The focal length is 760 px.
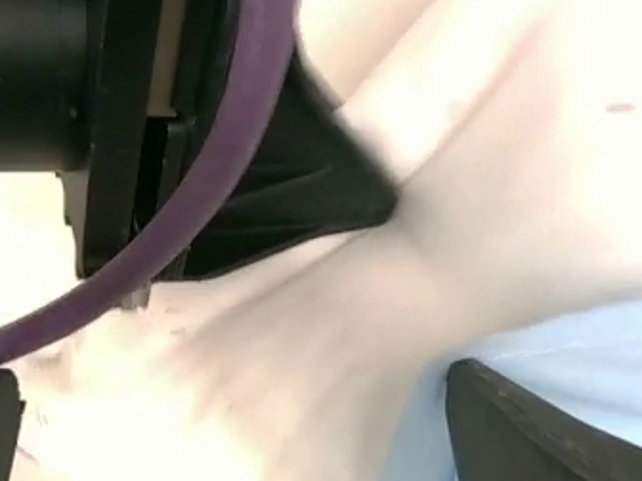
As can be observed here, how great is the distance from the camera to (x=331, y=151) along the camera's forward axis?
0.700 ft

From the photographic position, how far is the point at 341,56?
38.9 cm

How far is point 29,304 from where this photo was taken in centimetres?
40.5

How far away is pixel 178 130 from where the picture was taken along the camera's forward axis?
0.545 feet

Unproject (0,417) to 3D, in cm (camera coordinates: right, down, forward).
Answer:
(-5.9, 3.2, 13.2)

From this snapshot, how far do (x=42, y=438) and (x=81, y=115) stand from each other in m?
0.29

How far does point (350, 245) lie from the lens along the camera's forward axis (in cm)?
35.9

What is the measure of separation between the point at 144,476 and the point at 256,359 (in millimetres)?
89

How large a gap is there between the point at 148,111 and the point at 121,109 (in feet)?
0.04

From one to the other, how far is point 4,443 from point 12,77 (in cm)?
7.2

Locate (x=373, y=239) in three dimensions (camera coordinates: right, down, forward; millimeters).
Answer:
(23, 0, 351)

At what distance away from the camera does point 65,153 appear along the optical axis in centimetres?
16.3

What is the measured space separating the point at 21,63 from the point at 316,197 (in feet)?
0.32

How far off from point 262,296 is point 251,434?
0.234ft

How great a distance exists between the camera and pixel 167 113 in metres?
0.17

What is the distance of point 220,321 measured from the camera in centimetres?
38.4

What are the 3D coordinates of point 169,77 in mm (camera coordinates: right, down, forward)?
(-32, -34, 159)

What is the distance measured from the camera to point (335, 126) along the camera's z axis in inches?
8.15
